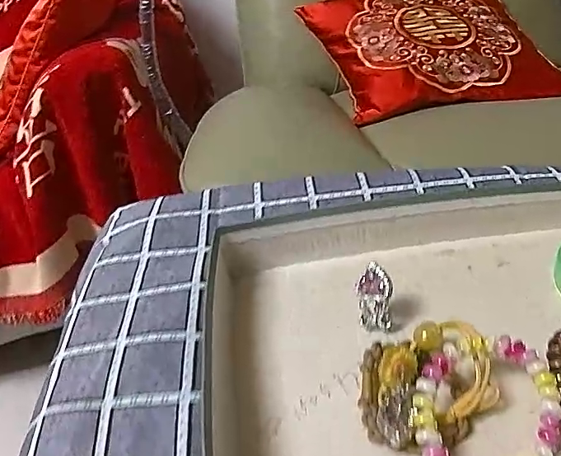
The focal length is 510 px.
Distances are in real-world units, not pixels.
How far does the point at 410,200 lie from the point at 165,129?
22.52 inches

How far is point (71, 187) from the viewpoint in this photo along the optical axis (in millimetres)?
766

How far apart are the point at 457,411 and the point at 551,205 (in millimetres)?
175

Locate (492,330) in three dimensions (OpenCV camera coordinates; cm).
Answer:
(10.5, 4.8, 23.2)

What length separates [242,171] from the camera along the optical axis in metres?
0.59

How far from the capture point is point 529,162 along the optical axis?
59.2 centimetres

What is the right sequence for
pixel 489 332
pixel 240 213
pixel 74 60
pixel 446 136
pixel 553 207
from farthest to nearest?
pixel 74 60 > pixel 446 136 > pixel 240 213 > pixel 553 207 > pixel 489 332

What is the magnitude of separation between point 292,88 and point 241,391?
0.72 m

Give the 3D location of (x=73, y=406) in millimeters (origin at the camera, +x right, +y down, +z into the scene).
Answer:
(-106, 83, 229)

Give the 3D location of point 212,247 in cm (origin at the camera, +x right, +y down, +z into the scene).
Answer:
(-3.7, 1.0, 27.3)

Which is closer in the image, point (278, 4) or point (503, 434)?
point (503, 434)

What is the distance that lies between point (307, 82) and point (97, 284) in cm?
81.7

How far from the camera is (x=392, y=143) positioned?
2.275 feet

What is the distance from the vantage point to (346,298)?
0.27 metres

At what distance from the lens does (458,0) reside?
89.3cm

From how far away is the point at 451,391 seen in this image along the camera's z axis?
194mm

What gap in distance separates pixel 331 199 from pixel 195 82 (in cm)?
109.5

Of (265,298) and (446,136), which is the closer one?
(265,298)

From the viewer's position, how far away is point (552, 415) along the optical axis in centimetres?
17.1

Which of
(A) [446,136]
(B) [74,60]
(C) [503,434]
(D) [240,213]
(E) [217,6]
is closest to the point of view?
(C) [503,434]

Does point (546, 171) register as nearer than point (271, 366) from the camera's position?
No

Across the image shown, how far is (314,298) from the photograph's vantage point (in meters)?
0.27

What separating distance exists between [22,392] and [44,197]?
541 mm
